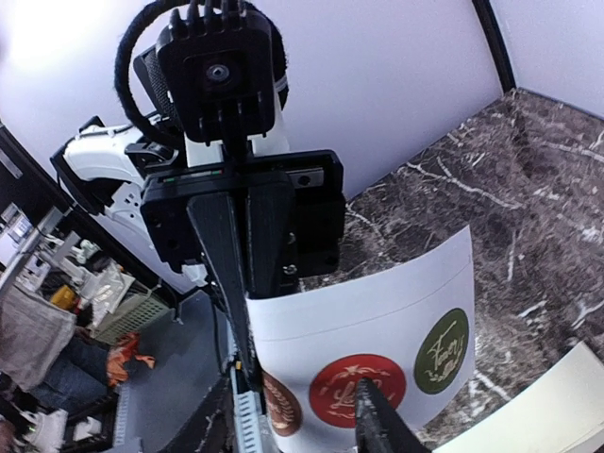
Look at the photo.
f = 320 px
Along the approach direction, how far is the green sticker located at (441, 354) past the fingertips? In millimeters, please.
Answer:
about 9 mm
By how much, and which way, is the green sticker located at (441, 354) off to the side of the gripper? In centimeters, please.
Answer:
5.1 cm to the right
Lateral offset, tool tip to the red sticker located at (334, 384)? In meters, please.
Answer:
0.012 m to the right
